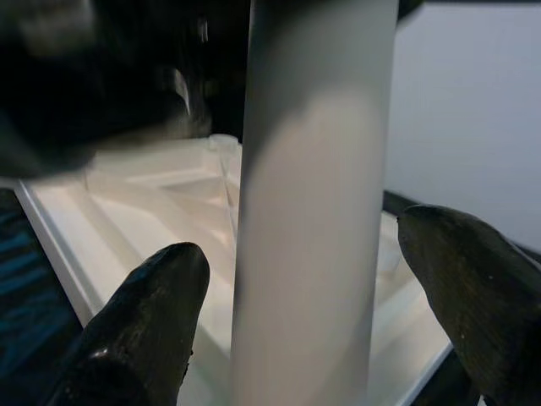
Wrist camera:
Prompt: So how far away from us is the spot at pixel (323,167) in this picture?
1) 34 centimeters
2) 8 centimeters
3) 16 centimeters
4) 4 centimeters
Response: 2

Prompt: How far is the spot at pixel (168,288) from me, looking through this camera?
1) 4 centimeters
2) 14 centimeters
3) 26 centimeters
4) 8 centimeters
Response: 4

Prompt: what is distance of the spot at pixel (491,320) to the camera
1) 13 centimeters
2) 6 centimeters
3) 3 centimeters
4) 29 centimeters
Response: 2

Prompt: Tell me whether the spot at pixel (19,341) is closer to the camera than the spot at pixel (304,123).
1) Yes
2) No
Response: 2

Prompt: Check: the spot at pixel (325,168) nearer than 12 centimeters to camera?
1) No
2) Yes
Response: 2

